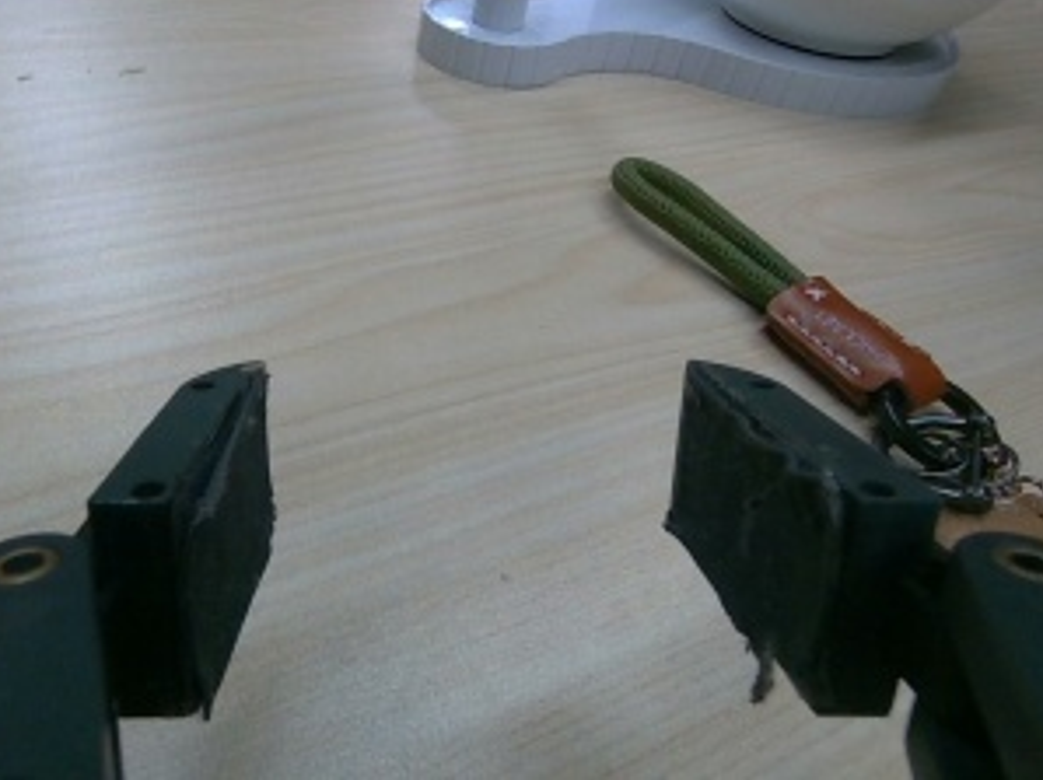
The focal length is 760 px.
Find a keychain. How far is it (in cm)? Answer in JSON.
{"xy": [936, 431], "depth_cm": 16.4}
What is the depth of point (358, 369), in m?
0.17
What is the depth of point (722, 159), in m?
0.26
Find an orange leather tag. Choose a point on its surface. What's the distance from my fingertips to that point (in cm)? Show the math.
Where the fingertips would meet: pixel (477, 411), depth ≈ 11.4 cm
Orange leather tag: pixel (859, 351), depth ≈ 17.4 cm
Ahead = object depth − fingertip depth = 17.4 − 11.4 = 6.0 cm
Right of the fingertips ≈ 9.3 cm
Down from the fingertips ≈ -1.0 cm
Distance = √(ahead² + right² + down²) = √(6.0² + 9.3² + (-1.0)²) = 11.1 cm
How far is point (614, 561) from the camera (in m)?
0.14
